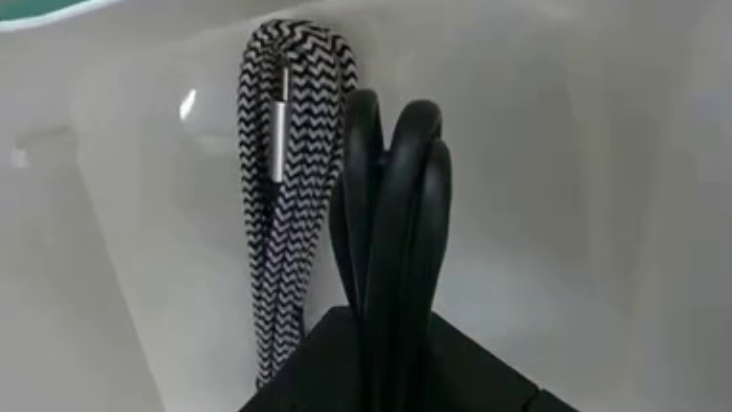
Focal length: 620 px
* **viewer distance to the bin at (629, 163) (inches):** 5.5
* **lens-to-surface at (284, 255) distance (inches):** 5.5
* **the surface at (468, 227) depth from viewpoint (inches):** 6.0
